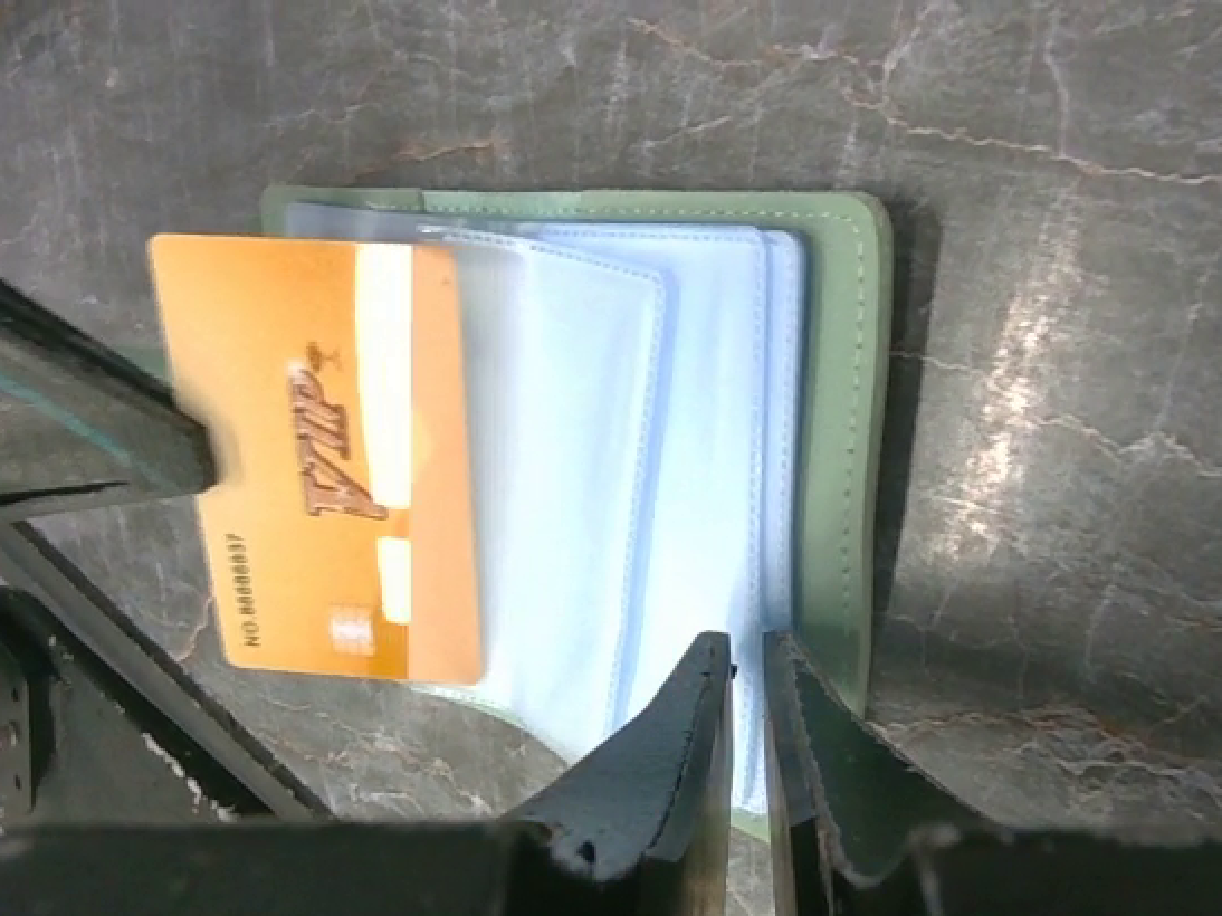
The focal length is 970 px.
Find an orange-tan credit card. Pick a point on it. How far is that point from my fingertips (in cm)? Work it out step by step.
Where the fingertips would meet: at (749, 651), depth ~ 14.9 cm
Orange-tan credit card: at (311, 325), depth ~ 16.9 cm
Forward = object depth - fingertip depth = 16.9 - 14.9 = 2.0 cm
Right of the fingertips ~ -7.7 cm
Down from the fingertips ~ -5.5 cm
Total distance = sqrt(forward**2 + right**2 + down**2) = sqrt(2.0**2 + (-7.7)**2 + (-5.5)**2) = 9.7 cm
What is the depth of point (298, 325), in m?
0.169
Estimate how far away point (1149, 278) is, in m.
0.118
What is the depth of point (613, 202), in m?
0.155
